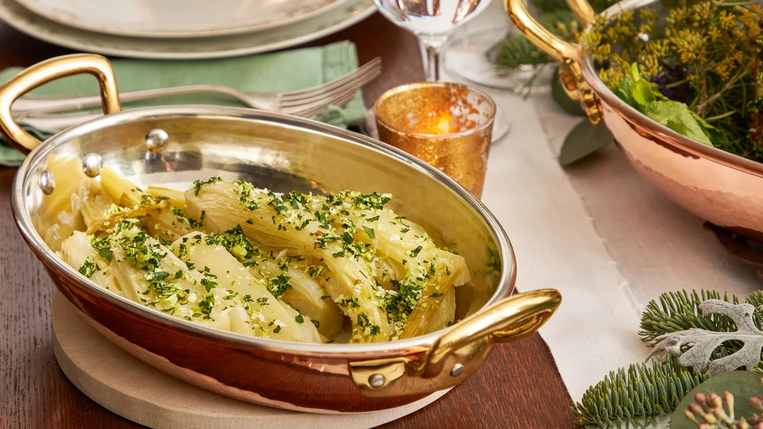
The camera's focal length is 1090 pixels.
Estimate the camera's range to the silver fork at (x=253, y=100). [cm] Format: JSON
=> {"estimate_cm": 64.0}
What length does the gold mercury glass votive holder at (x=441, y=127) have, in cm? Format: JSON
=> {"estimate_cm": 6.3}
Whats the length of the silver fork at (x=253, y=100)
[cm] Format: JSON
=> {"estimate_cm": 21.5}
Report the point-to-point distance between the fennel wedge at (x=300, y=239) and the silver fork at (x=253, y=100). [cm] Format: JSON
=> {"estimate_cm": 20.8}
how far away is the fennel wedge at (x=300, y=239) from the camera in this shot
[cm] Format: JSON
=> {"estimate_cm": 45.2}
